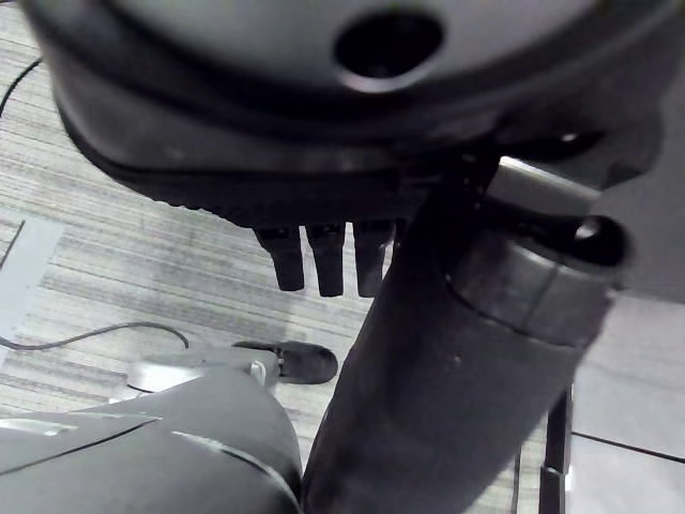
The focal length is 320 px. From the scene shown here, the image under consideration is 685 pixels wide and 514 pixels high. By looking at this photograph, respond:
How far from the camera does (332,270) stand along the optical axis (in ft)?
0.535

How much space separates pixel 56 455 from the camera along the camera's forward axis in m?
0.107

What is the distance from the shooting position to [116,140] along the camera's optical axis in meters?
0.060

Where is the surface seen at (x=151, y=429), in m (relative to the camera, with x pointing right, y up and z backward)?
(-0.083, -0.066, -0.133)

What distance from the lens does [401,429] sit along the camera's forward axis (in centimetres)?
7.5

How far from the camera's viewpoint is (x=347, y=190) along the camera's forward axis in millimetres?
73

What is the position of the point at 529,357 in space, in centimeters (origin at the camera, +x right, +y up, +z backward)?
(3.0, -1.5, -5.6)

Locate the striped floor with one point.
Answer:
[119,246]

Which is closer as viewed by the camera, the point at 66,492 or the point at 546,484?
the point at 66,492

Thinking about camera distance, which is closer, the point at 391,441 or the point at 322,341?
the point at 391,441

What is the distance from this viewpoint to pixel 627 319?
0.577 metres

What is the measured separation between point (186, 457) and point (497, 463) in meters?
0.107

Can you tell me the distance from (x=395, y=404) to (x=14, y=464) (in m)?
0.120

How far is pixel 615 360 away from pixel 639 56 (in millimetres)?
712

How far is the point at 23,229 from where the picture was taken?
1.866ft

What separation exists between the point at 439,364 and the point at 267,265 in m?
0.597

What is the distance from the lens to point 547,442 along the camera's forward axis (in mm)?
668

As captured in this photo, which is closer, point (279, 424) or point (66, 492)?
point (66, 492)
